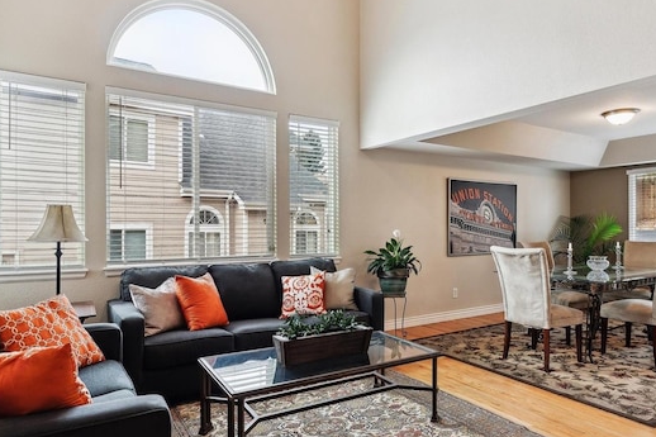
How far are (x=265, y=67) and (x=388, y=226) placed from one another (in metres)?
2.17

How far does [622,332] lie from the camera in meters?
4.83

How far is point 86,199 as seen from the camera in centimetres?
359

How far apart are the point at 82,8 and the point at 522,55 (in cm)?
341

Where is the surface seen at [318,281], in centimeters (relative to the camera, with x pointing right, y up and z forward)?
(-8, -56, 390)

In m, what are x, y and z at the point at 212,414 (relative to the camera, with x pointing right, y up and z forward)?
(-0.74, -1.26, 2.86)

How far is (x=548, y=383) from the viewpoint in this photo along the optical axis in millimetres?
3283

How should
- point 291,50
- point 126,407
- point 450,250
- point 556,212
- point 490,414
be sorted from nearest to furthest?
point 126,407, point 490,414, point 291,50, point 450,250, point 556,212

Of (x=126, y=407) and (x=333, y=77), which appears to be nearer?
(x=126, y=407)

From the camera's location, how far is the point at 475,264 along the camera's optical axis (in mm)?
5818

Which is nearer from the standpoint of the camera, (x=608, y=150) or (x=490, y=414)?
(x=490, y=414)

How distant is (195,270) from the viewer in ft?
12.3

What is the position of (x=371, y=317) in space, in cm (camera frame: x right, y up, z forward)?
(38, -86, 382)

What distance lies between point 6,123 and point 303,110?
8.12 feet

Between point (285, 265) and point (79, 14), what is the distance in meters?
2.63

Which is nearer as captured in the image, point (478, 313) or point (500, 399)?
point (500, 399)

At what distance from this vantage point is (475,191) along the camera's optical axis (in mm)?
5816

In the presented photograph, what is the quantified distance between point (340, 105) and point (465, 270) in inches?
106

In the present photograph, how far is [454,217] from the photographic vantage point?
5603 mm

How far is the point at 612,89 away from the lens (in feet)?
8.78

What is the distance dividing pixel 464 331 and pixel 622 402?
2.09m

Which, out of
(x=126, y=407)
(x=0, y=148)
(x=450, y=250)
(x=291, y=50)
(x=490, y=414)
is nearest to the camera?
(x=126, y=407)

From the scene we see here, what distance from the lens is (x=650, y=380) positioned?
3.29 m
